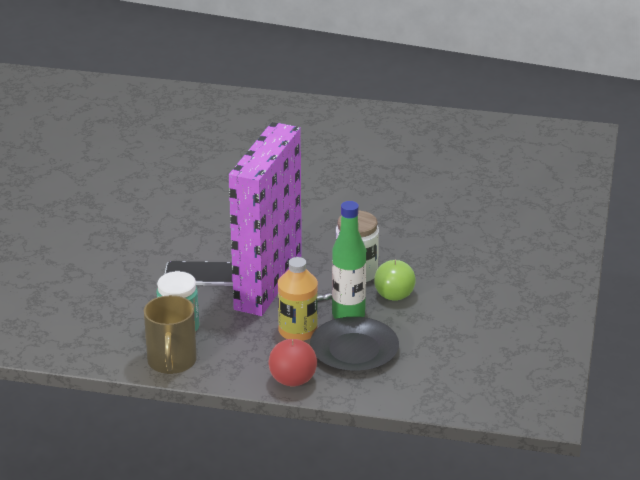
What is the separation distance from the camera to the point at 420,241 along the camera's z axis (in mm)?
3182

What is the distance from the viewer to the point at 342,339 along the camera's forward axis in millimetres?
2916

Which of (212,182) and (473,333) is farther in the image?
(212,182)

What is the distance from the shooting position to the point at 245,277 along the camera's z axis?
9.662 ft

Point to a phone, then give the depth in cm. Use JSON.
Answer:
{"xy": [204, 272], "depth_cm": 308.1}

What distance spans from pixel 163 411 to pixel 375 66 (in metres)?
1.794

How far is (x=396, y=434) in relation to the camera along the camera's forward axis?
3757 mm

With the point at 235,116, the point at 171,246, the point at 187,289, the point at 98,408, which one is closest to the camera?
the point at 187,289

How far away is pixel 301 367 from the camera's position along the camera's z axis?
276.8cm

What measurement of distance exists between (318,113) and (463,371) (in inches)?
37.05

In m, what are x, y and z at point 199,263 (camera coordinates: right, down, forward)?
(-0.227, 0.044, 3.106)

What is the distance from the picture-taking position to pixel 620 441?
373.6 centimetres

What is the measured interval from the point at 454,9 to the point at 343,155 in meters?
1.923

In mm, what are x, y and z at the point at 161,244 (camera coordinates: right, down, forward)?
(-305, 9, 3174)

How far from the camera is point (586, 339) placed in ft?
9.585

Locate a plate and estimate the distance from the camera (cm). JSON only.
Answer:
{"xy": [354, 343], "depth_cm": 290.6}

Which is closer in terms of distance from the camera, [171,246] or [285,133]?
[285,133]

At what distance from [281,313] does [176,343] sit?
206 millimetres

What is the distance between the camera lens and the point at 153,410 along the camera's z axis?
382.9 cm
